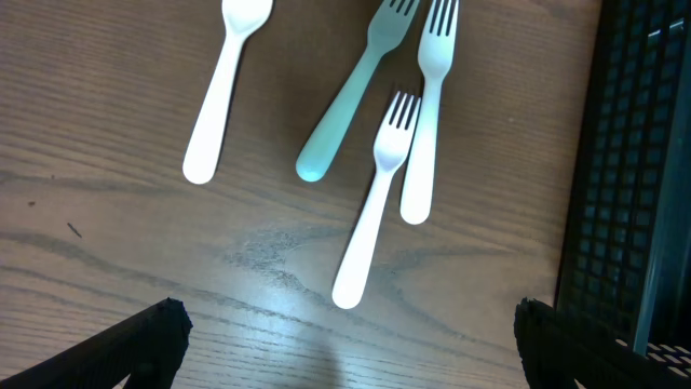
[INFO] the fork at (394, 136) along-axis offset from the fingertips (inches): 7
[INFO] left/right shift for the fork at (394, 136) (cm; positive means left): -3
